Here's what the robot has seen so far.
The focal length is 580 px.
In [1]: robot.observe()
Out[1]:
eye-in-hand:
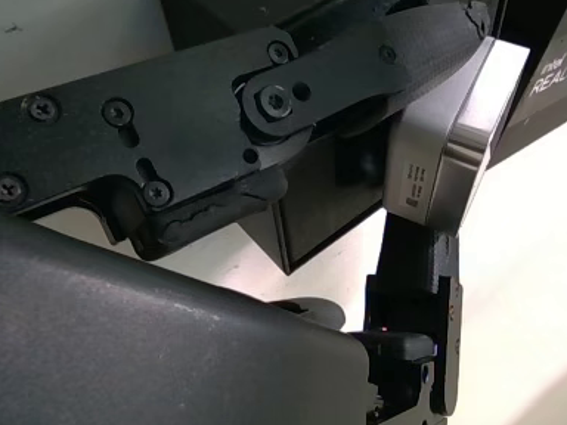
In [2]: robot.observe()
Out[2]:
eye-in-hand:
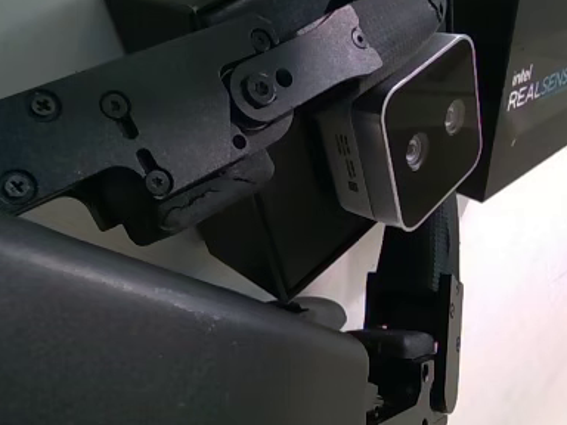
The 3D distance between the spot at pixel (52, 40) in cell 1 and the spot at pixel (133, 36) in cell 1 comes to 19 mm.
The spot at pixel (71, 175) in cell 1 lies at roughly 78 mm from the camera.
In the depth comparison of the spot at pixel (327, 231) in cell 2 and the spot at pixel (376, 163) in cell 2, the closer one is the spot at pixel (376, 163) in cell 2.
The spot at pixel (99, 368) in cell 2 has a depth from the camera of 62 mm.
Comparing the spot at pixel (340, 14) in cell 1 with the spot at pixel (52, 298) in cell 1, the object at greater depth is the spot at pixel (340, 14) in cell 1.
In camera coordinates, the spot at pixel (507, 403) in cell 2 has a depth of 571 mm.
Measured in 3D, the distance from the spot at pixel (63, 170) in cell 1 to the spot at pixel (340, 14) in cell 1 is 73 mm.
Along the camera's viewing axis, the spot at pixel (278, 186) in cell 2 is 144 mm out.
